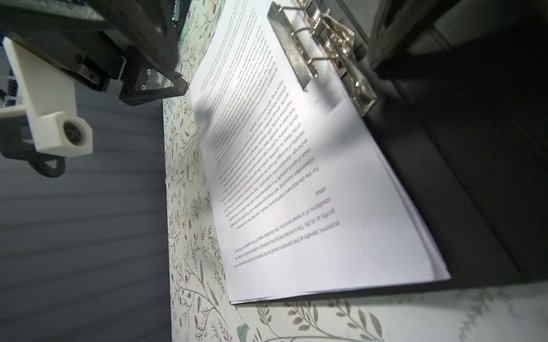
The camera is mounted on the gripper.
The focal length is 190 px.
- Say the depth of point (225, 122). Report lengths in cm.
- I'd say 23.4 cm.
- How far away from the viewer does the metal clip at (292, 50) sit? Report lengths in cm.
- Approximately 14.1 cm.
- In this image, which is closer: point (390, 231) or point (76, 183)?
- It looks like point (390, 231) is nearer.
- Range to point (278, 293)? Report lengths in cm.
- About 14.9 cm.
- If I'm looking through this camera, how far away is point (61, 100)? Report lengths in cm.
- Close to 17.5 cm.
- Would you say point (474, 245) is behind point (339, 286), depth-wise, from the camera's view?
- No
